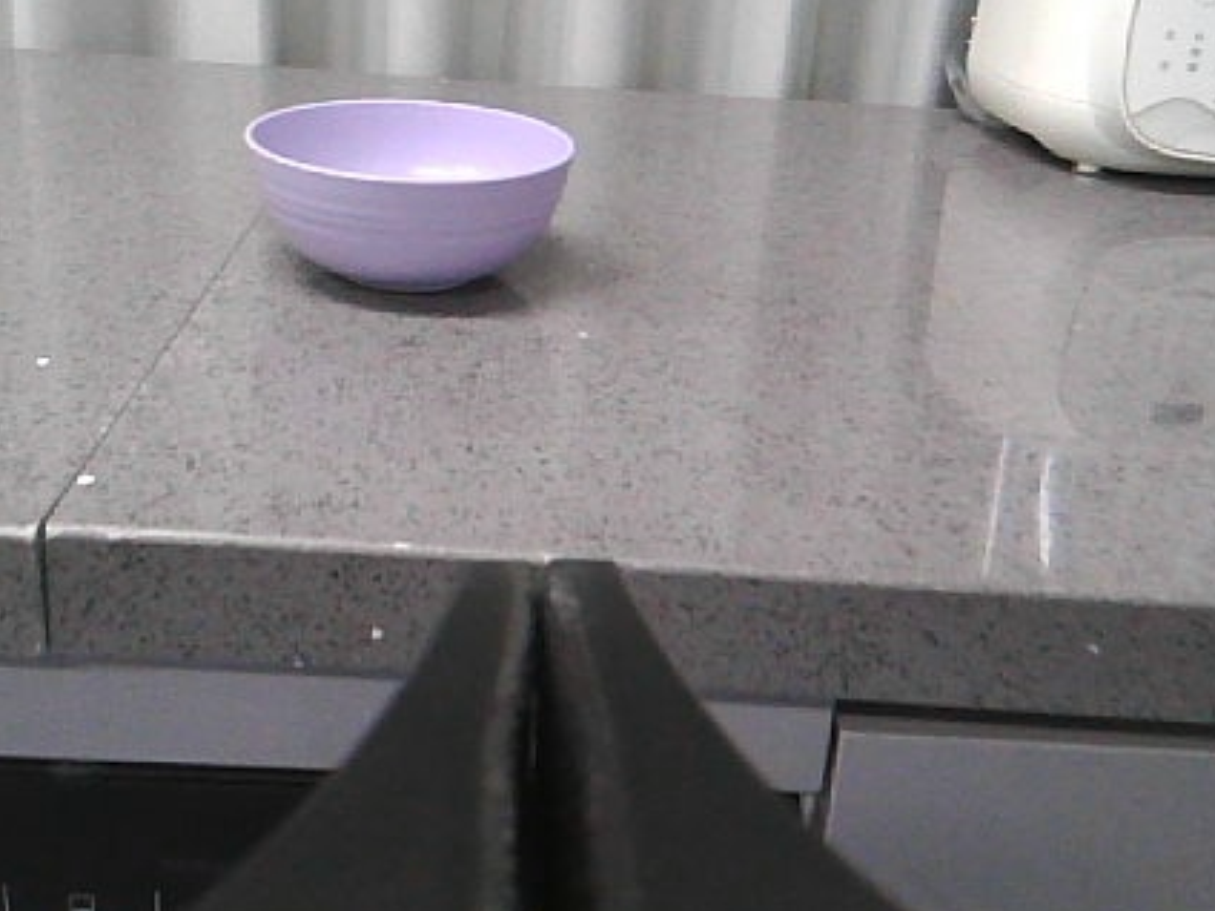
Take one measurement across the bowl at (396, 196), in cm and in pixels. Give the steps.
Real size ~ 11.5 cm
Edges: (265, 196), (560, 196)
Apparent size = 560 - 265 = 295 px
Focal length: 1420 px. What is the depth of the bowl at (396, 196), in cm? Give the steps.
Distance = focal length * real size / apparent size = 1420 * 11.5 / 295 = 55.4 cm
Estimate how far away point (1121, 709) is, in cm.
40.7
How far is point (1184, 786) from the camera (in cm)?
42.9
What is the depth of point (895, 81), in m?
1.023
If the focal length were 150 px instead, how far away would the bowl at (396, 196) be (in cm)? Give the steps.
Distance = focal length * real size / apparent size = 150 * 11.5 / 295 = 5.8 cm
